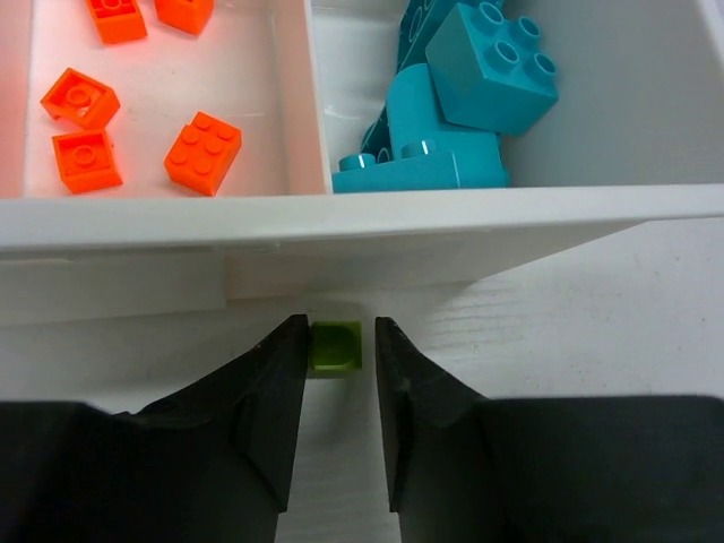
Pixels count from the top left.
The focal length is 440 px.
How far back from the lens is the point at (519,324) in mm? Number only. 173
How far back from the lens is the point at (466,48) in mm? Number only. 129
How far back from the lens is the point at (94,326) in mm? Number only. 139
